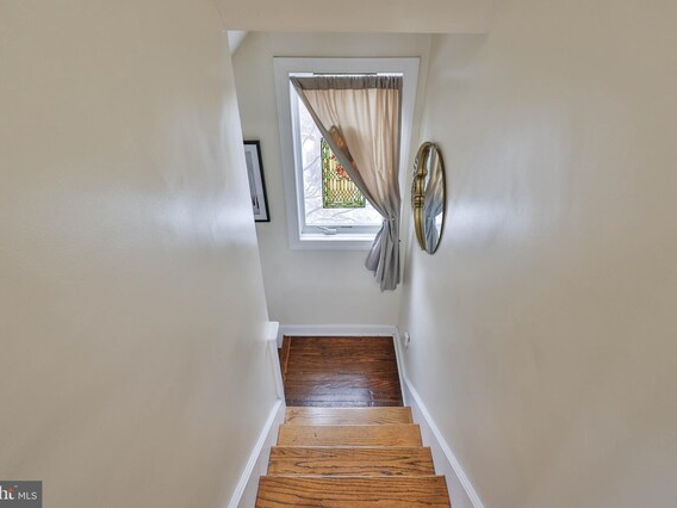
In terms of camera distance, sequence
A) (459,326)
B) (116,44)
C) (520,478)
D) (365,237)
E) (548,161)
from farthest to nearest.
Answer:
1. (365,237)
2. (459,326)
3. (520,478)
4. (548,161)
5. (116,44)

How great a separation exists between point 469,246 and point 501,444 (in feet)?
2.33

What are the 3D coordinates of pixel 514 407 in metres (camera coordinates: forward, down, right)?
(1.09, 0.45, 0.51)

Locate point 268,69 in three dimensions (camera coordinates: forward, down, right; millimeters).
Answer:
(2374, -1164, -441)

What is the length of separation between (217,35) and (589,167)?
117cm

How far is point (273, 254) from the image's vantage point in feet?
10.5

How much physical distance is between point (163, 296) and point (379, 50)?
209cm

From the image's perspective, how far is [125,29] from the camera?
0.73 m

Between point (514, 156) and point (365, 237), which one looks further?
point (365, 237)

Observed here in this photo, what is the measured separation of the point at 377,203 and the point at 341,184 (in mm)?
381

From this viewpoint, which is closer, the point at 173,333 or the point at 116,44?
the point at 116,44

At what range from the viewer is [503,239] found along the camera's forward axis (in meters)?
1.17

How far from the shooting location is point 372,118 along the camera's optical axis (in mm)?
2579

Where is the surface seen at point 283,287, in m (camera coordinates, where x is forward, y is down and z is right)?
(3.41, 0.31, -0.50)

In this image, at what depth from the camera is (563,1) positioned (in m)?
0.84

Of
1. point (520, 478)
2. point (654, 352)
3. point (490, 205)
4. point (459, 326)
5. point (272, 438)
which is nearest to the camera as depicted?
point (654, 352)

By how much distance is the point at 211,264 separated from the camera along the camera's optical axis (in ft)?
3.97

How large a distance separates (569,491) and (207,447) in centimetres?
97

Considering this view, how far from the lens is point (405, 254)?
307 centimetres

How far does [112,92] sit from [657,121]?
36.1 inches

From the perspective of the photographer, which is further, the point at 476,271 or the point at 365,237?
the point at 365,237

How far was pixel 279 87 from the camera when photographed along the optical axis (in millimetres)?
2421

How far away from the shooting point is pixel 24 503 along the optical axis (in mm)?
513
